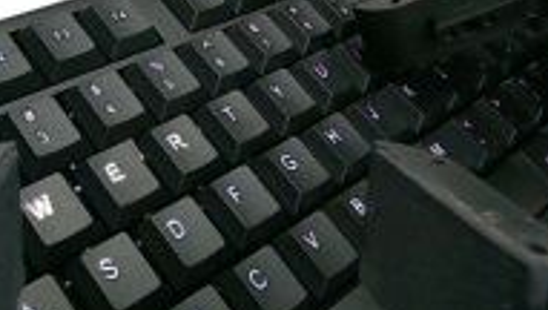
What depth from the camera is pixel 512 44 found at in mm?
241

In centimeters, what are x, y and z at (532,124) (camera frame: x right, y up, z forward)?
(8.1, 1.0, 22.2)

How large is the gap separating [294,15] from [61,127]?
3.47 inches

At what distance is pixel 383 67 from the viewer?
0.662ft

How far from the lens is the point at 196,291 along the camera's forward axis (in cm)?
13.2

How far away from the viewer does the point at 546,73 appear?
9.43 inches

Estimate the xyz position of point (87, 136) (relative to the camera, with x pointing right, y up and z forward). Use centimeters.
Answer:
(-4.5, 0.4, 14.4)

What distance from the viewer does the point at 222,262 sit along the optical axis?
0.465 ft

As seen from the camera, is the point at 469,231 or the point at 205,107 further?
the point at 205,107

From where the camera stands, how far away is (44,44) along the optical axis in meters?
0.15

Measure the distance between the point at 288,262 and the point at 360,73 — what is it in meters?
0.07

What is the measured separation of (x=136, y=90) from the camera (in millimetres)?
159

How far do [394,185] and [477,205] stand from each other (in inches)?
0.55

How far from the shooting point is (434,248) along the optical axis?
9.0cm

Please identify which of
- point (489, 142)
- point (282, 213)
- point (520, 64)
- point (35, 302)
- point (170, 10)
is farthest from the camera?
point (520, 64)

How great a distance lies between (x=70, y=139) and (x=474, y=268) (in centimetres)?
9.0

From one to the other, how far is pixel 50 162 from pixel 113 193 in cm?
1.6

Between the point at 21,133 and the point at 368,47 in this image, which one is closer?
the point at 21,133

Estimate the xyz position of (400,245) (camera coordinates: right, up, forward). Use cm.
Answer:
(1.8, -1.3, 9.7)

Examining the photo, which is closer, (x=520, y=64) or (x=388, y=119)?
(x=388, y=119)

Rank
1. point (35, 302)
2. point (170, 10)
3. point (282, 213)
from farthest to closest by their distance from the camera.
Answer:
1. point (170, 10)
2. point (282, 213)
3. point (35, 302)

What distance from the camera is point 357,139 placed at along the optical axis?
179 mm
